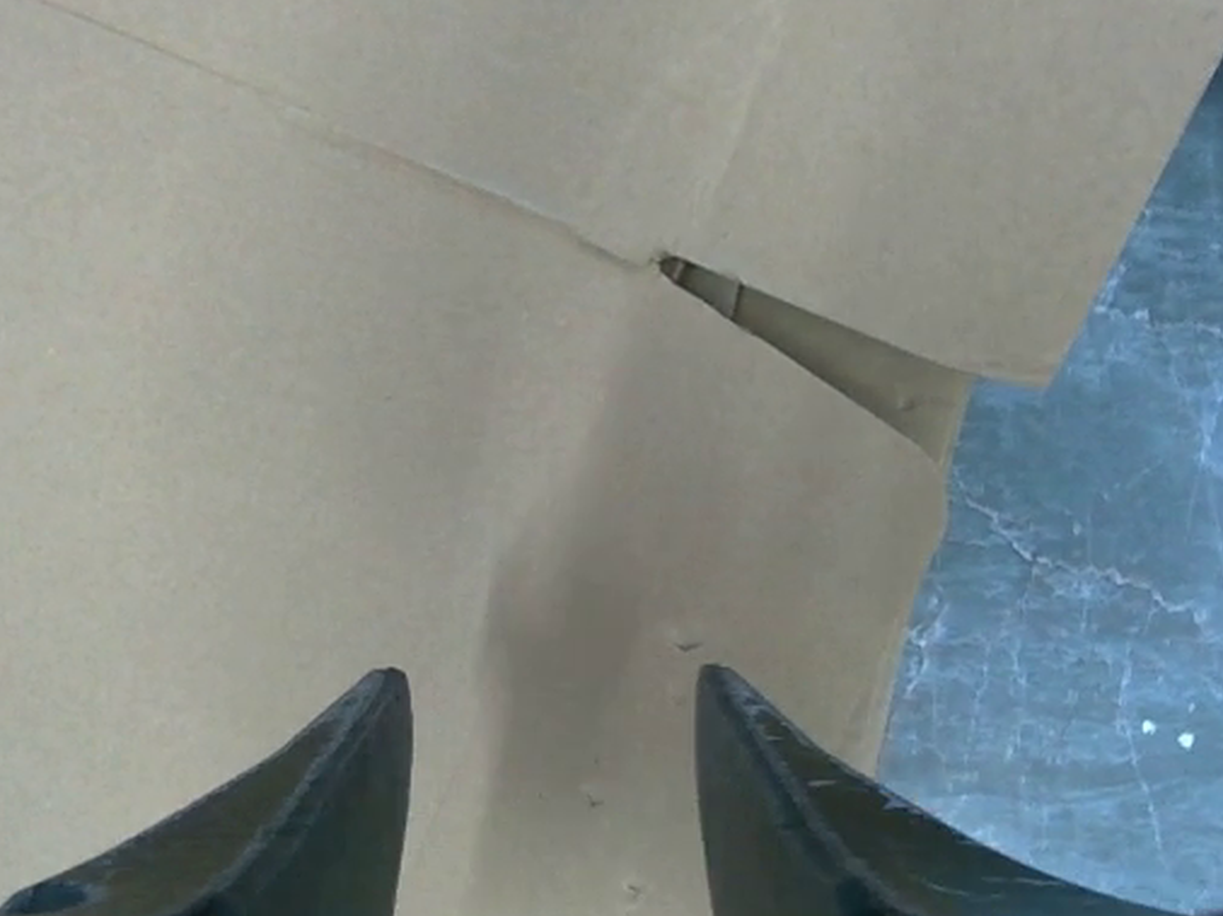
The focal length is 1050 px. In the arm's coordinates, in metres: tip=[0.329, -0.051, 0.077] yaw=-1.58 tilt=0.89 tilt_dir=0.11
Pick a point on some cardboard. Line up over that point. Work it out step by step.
Cardboard: pixel (88, 416)
Spot straight below the gripper: (592, 660)
Offset right in the picture ≈ -0.105 m
Offset up in the picture ≈ 0.050 m
Picture right, in the arm's axes = (cos(yaw), sin(yaw)) = (cos(-1.58), sin(-1.58)) = (-0.009, -1.000)
Picture up, in the arm's axes = (-sin(yaw), cos(yaw)) = (1.000, -0.009)
Move = offset right × picture right + offset up × picture up = -0.105 × (-0.009, -1.000) + 0.050 × (1.000, -0.009) = (0.051, 0.105) m
Target = tip + move = (0.329, -0.051) + (0.051, 0.105) = (0.380, 0.054) m
Length of the move = √(0.051² + 0.105²) = 0.117 m
Lined up to begin with (within 0.02 m)? 0.117 ≥ 0.02, so no
